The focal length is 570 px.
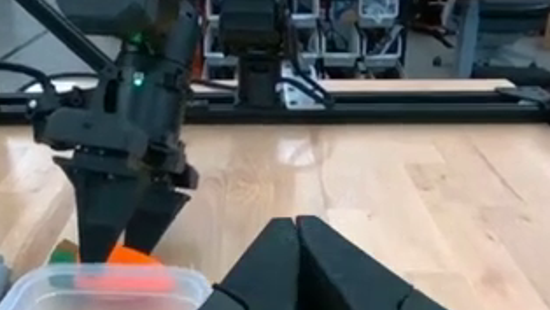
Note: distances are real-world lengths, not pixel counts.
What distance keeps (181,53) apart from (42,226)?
0.693ft

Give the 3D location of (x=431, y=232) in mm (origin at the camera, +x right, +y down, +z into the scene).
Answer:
(132, 65, 495)

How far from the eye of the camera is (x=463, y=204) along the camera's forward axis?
0.539 m

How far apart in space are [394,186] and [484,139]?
0.173 meters

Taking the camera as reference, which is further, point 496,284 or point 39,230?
point 39,230

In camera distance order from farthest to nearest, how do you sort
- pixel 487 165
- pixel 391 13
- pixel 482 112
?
pixel 391 13
pixel 482 112
pixel 487 165

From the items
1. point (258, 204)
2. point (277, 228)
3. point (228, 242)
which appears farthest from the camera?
point (258, 204)

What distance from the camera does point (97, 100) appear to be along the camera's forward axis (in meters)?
0.383

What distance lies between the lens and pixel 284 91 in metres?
0.734

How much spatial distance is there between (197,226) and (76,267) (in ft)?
0.488

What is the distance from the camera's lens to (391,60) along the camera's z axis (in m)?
2.265

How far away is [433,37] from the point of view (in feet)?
12.212

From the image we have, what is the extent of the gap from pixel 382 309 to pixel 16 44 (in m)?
3.646

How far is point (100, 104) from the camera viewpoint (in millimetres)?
384

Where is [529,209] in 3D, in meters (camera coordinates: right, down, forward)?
(0.229, 0.049, 0.530)

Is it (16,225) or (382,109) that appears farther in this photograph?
(382,109)

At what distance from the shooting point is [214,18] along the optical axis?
0.685 meters

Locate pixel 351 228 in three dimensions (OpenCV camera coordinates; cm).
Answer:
(6.5, 6.3, 49.9)

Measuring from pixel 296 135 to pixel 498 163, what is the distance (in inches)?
8.71

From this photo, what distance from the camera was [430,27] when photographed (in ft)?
11.714

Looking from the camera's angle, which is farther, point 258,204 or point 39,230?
point 258,204

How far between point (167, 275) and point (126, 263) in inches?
1.90

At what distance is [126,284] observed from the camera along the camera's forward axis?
356 millimetres
